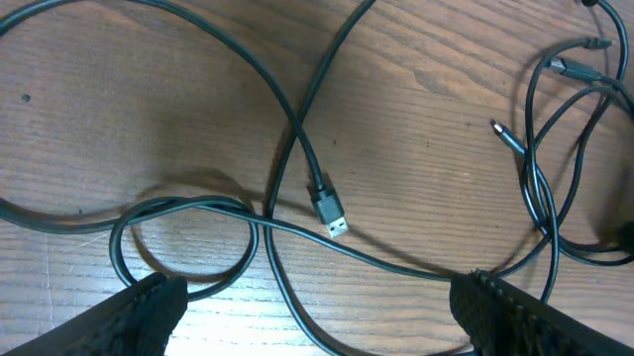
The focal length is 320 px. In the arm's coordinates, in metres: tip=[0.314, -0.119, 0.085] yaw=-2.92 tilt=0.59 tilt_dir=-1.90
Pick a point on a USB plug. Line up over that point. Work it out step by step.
USB plug: pixel (333, 215)
Spot straight below the gripper: (263, 243)
Gap right in the image ≈ 0.040 m
Gap up in the image ≈ 0.016 m
Image right, in the arm's axes = (cos(yaw), sin(yaw)) = (cos(-2.92), sin(-2.92)) = (-0.976, -0.220)
Image up, in the arm's axes = (-sin(yaw), cos(yaw)) = (0.220, -0.976)
Move = gap right × image right + gap up × image up = 0.040 × (-0.976, -0.220) + 0.016 × (0.220, -0.976) = (-0.036, -0.024) m
Goal = tip + move = (0.314, -0.119) + (-0.036, -0.024) = (0.278, -0.143) m
Length of the move = √((-0.036)² + (-0.024)²) = 0.043 m
Lined up before moving (within 0.02 m)? 0.043 ≥ 0.02, so no
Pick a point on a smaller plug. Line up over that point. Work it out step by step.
Smaller plug: pixel (507, 138)
Spot straight below the gripper: (263, 243)
Gap right in the image ≈ 0.179 m
Gap up in the image ≈ 0.069 m
Image right, in the arm's axes = (cos(yaw), sin(yaw)) = (cos(-2.92), sin(-2.92)) = (-0.976, -0.220)
Image up, in the arm's axes = (-sin(yaw), cos(yaw)) = (0.220, -0.976)
Move = gap right × image right + gap up × image up = 0.179 × (-0.976, -0.220) + 0.069 × (0.220, -0.976) = (-0.160, -0.107) m
Goal = tip + move = (0.314, -0.119) + (-0.160, -0.107) = (0.154, -0.226) m
Length of the move = √((-0.160)² + (-0.107)²) = 0.192 m
Lined up before moving (within 0.02 m)? 0.192 ≥ 0.02, so no
